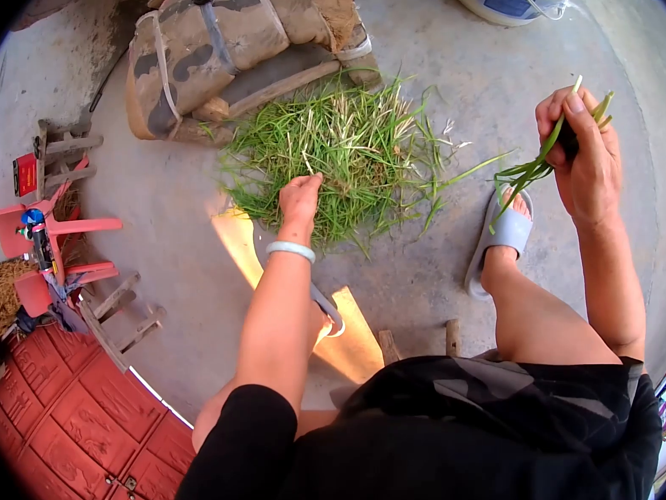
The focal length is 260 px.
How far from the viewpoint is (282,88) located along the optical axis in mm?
400

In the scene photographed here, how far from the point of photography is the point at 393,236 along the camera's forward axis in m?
0.562

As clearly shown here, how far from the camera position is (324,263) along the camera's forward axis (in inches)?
24.84

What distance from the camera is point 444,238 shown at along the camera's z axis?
535mm

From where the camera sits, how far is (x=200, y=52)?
10.31 inches

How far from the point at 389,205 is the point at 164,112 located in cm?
46.5

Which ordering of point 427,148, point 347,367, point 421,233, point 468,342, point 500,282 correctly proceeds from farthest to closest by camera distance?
point 347,367, point 468,342, point 421,233, point 427,148, point 500,282

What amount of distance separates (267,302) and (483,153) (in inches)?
18.48

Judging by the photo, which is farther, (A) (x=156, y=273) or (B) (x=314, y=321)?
(A) (x=156, y=273)

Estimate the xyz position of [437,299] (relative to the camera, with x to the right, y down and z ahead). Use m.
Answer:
(0.255, 0.121, 0.597)

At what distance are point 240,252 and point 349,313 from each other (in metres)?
0.334

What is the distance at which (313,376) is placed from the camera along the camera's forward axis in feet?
2.749

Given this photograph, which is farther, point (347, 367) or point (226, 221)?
point (347, 367)

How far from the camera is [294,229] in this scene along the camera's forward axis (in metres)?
0.387

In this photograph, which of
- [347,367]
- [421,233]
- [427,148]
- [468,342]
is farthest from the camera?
[347,367]

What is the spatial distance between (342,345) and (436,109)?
64.7 cm

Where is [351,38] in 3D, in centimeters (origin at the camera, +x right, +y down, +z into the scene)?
(2.3, -31.0, 28.9)

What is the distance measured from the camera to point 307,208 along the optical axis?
16.23 inches

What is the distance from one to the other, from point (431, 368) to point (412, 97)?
18.18 inches

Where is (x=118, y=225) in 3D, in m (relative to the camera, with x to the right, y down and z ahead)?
(-0.888, -0.096, 0.800)

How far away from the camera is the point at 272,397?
23.7cm

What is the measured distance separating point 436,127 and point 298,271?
1.224 ft

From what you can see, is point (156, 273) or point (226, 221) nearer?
point (226, 221)
